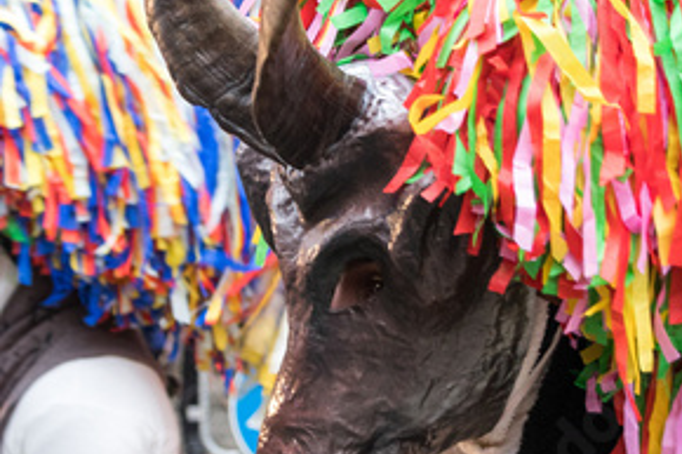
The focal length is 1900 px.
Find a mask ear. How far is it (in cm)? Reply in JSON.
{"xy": [257, 187], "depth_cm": 125.8}
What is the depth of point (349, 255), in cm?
119.2
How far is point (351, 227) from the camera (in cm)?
118.2
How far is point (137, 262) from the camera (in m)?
1.763
